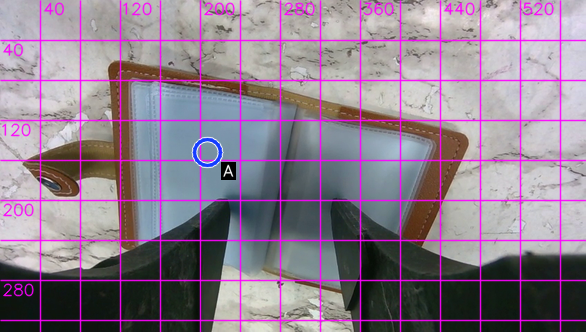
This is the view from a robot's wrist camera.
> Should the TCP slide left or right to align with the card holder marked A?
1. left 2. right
1. left
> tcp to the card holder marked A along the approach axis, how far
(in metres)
0.012 m.
